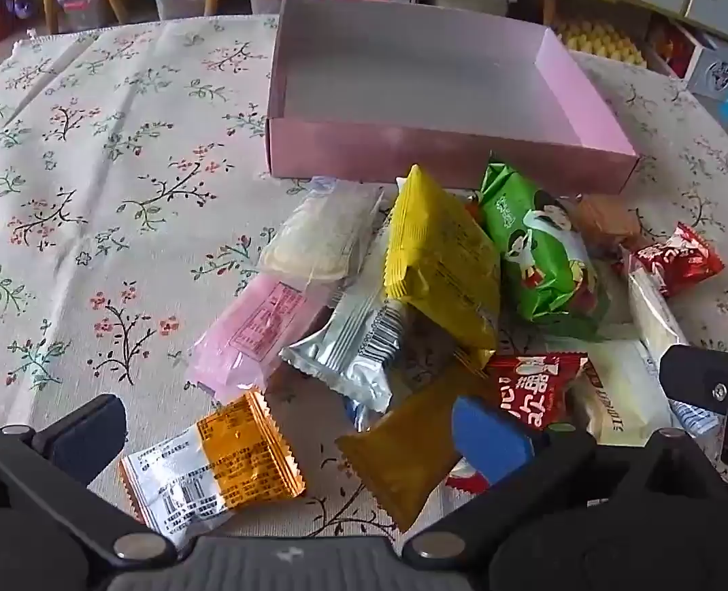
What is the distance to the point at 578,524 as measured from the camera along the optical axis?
0.195 ft

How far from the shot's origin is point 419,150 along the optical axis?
0.29m

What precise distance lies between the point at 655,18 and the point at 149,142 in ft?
5.33

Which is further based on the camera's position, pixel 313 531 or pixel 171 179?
pixel 171 179

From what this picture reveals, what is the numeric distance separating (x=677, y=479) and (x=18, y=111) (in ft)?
1.56

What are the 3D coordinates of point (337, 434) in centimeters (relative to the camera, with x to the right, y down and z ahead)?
(-1.1, 6.1, 21.9)

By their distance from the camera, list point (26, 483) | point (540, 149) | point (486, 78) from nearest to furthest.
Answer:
point (26, 483) < point (540, 149) < point (486, 78)

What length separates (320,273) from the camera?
214 mm

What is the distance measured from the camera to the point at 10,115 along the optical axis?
1.084 ft

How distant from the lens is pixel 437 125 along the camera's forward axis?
359mm

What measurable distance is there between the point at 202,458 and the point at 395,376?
87mm

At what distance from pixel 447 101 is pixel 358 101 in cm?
7.3

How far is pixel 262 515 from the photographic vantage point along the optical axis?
0.636ft

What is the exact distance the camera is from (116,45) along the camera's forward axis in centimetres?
40.0

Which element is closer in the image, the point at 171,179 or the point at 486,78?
the point at 171,179

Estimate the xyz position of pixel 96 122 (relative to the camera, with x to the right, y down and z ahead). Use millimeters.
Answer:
(-200, -133, 330)

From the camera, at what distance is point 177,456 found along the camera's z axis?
19.4cm
